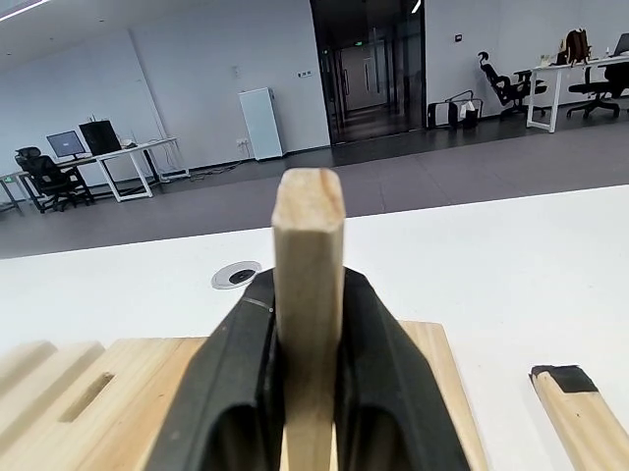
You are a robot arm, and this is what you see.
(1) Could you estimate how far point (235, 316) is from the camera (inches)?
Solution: 2.6 in.
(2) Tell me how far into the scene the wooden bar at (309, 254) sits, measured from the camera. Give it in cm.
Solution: 5.6 cm.
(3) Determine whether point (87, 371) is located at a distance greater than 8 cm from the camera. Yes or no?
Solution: Yes.
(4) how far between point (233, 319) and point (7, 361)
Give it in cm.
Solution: 22.9 cm.
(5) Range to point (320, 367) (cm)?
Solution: 6.5 cm.
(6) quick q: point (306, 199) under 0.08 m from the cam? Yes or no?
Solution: Yes.
